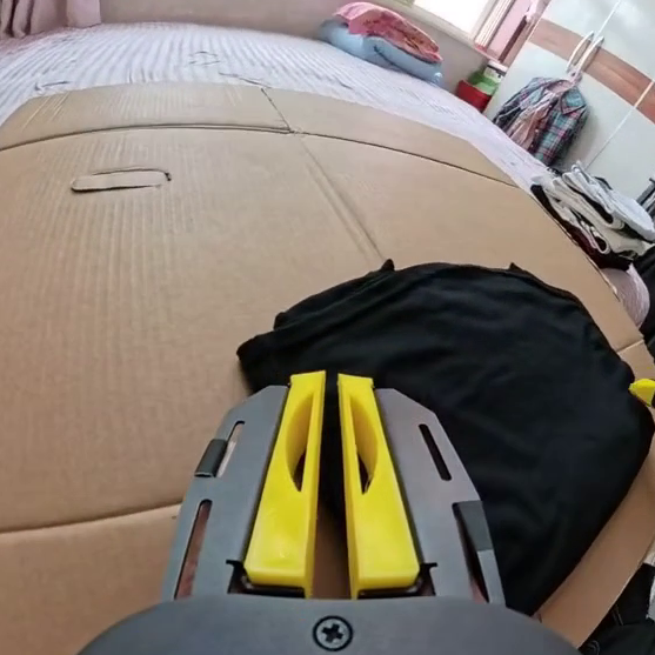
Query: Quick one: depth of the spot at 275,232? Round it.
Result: 0.39 meters
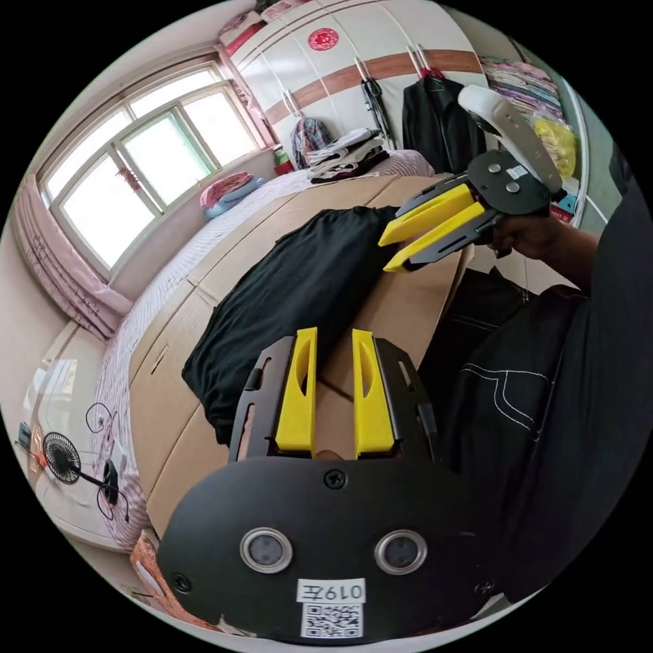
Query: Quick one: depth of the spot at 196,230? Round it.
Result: 2.15 meters
